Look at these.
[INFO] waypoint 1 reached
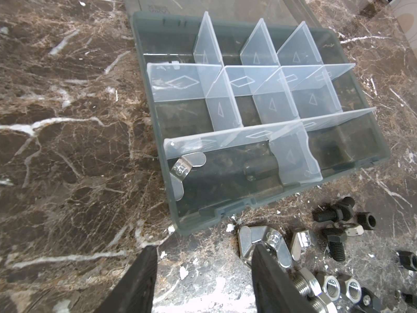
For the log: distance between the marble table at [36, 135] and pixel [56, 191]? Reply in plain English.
0.052 m
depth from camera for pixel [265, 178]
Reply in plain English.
Somewhere near 0.223 m.
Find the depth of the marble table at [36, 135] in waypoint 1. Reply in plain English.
Approximately 0.155 m.
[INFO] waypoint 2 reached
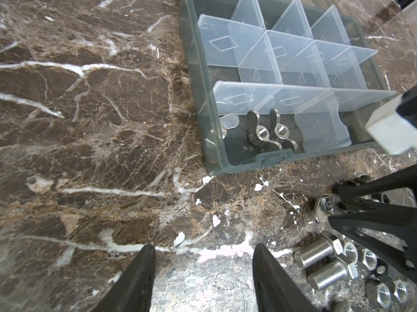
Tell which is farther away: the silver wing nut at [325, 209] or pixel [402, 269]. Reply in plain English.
It's the silver wing nut at [325, 209].
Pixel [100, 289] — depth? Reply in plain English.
Pixel [100, 289] sits about 0.130 m away.
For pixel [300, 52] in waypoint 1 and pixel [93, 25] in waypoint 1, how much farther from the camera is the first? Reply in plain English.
Pixel [300, 52] in waypoint 1 is 0.048 m farther back.
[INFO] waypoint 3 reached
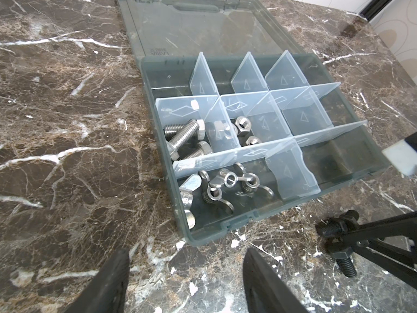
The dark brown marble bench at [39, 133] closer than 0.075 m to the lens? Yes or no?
No.
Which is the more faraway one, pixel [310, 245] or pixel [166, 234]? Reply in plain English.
Pixel [310, 245] is farther.
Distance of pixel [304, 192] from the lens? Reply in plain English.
Maybe 0.225 m.
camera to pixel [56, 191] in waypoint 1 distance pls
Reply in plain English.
Somewhere near 0.150 m.
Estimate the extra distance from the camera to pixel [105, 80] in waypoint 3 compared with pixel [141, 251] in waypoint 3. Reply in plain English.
About 0.053 m further away.
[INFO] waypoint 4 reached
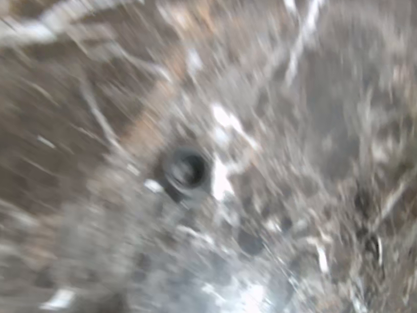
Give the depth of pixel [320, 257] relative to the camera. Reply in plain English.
Roughly 0.158 m from the viewpoint.
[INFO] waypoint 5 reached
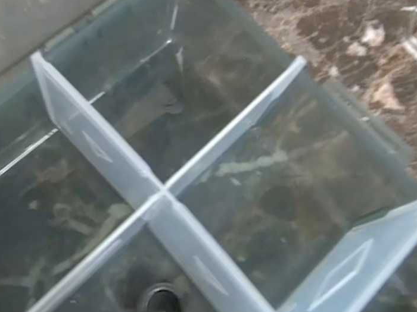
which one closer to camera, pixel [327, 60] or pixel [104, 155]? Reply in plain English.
Pixel [104, 155] is closest.
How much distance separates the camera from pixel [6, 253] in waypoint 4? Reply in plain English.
About 0.123 m from the camera.
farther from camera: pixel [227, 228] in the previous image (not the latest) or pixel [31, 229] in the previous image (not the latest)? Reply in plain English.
Pixel [227, 228] in the previous image (not the latest) is deeper.
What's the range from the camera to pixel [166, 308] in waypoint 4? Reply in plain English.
The depth is 0.133 m.
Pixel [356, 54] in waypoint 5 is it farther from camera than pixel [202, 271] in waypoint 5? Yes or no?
Yes.
